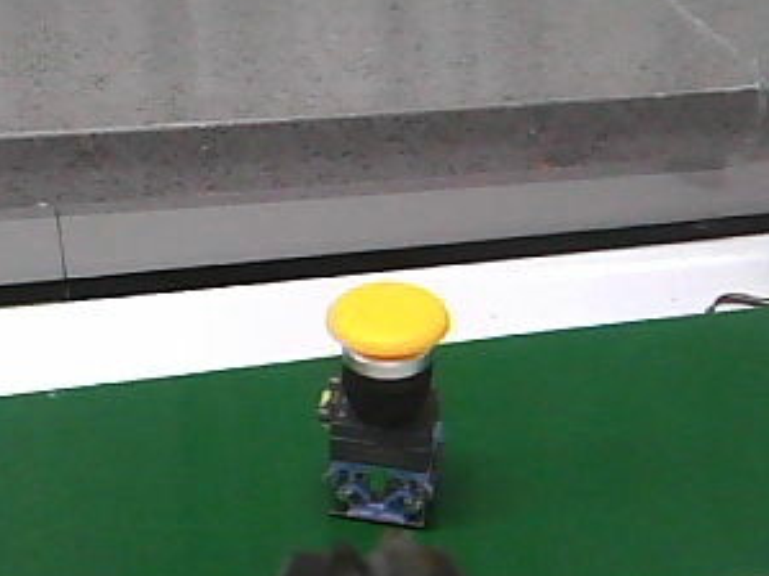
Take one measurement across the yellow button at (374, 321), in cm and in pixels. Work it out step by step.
True size ≈ 3.7 cm
Opposite edges: (327, 321), (448, 321)
Size in pixels = 448 − 327 = 121 px
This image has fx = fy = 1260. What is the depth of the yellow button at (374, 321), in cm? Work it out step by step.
Distance = focal length × true size ÷ size in pixels = 1260 × 3.7 ÷ 121 = 38.5 cm
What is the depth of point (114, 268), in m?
0.66
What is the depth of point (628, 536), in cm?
41.2
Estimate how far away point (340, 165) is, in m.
0.65
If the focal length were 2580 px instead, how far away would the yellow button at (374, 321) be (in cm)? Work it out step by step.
Distance = focal length × true size ÷ size in pixels = 2580 × 3.7 ÷ 121 = 78.9 cm
